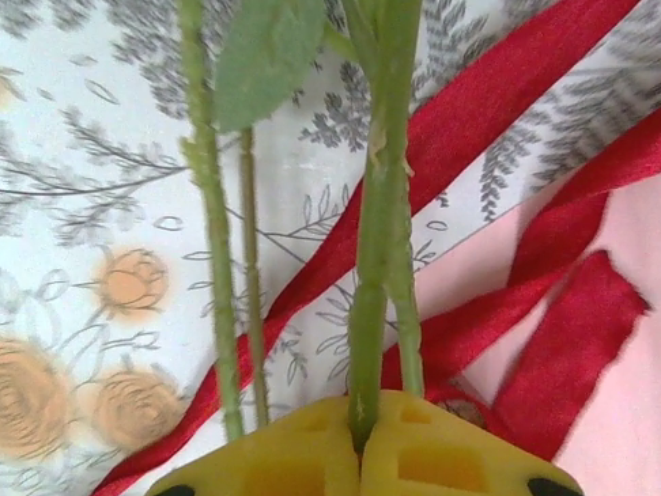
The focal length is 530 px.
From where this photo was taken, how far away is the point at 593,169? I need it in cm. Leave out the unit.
11.6
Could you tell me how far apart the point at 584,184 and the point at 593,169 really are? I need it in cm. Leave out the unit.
0.4
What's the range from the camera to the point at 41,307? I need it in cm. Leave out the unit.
15.7
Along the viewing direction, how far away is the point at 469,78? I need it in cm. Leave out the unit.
12.3
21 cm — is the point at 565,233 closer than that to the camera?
Yep
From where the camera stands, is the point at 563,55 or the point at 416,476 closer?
point at 416,476
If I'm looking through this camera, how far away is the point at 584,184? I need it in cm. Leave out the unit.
11.6
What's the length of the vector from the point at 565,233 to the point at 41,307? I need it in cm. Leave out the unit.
14.5
